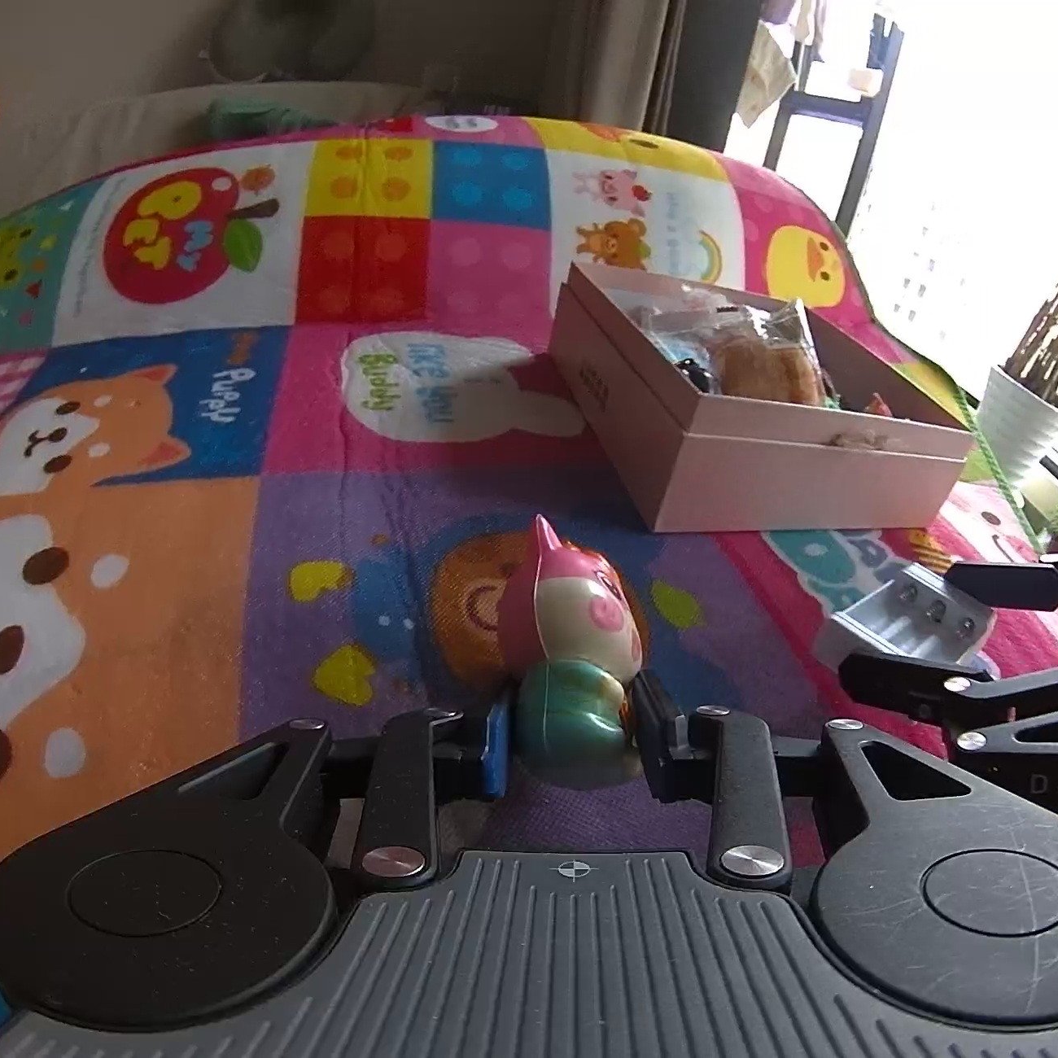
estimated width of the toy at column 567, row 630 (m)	0.03
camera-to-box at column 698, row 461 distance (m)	0.25
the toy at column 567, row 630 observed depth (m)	0.13
